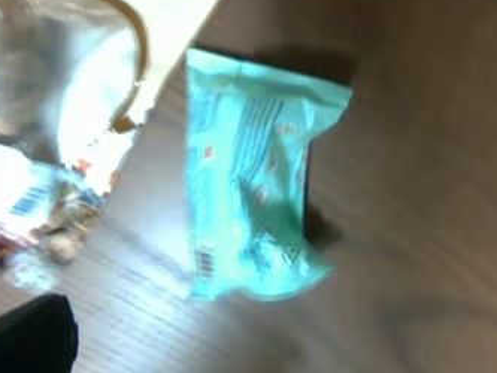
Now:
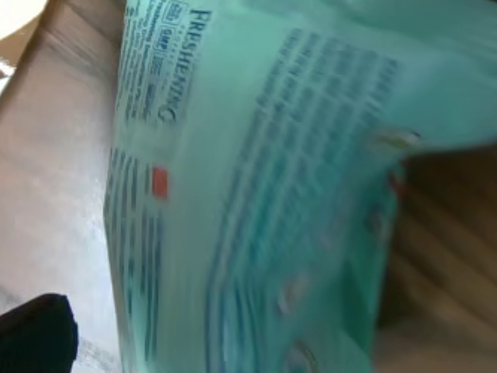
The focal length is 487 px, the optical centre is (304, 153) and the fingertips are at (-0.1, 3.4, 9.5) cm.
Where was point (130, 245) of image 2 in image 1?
[195, 182]
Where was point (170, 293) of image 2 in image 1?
[215, 197]
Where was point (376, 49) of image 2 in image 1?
[277, 98]
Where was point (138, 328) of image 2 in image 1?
[200, 216]
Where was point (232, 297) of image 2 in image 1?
[237, 192]
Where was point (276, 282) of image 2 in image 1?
[254, 185]
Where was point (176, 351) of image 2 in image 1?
[216, 217]
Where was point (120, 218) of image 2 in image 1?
[190, 172]
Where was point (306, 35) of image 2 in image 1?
[254, 96]
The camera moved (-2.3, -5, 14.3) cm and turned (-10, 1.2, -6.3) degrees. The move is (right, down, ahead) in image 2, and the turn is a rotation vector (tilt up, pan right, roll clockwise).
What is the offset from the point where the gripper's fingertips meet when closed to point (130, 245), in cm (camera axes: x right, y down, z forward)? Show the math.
In image 1: (195, 182)
Lens distortion: small
Without the rotation = (195, 182) rotated by (10, -1.2, 6.3) degrees = (186, 84)
Parallax in y = 84 - 245 = -161 px
Pixels from centre = 84 - 153 = -69 px
Depth = (focal length * move down - pixels from centre * move ahead) / parallax = (487 * (-5) - (-69) * 14.3) / (-161) = (-2435 - (-986.7)) / (-161) = -1448.3 / (-161) = 9.0 cm
Right of the camera = (x - centre x) * depth / focal length = (130 - 304) * 9.0 / 487 = -3.2 cm
Down from the camera = (y - centre y) * depth / focal length = (245 - 153) * 9.0 / 487 = 1.7 cm
Offset = (right, down, depth) - fingertips = (-3.2, 1.7, 9.0) - (-0.1, 3.4, 9.5) = (-3.1, -1.7, -0.5) cm
Is that point where the fingertips would close? maybe
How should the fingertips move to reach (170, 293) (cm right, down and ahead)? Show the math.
In image 1: (215, 197)
Lens distortion: small
Without the rotation = (215, 197) rotated by (10, -1.2, 6.3) degrees = (205, 101)
Parallax in y = 101 - 293 = -192 px
Pixels from centre = 101 - 153 = -52 px
Depth = (focal length * move down - pixels from centre * move ahead) / parallax = (487 * (-5) - (-52) * 14.3) / (-192) = (-2435 - (-743.6)) / (-192) = -1691.4 / (-192) = 8.8 cm
Right of the camera = (x - centre x) * depth / focal length = (170 - 304) * 8.8 / 487 = -2.4 cm
Down from the camera = (y - centre y) * depth / focal length = (293 - 153) * 8.8 / 487 = 2.5 cm
Offset = (right, down, depth) - fingertips = (-2.4, 2.5, 8.8) - (-0.1, 3.4, 9.5) = (-2.3, -0.9, -0.7) cm
Is that point where the fingertips would close? maybe
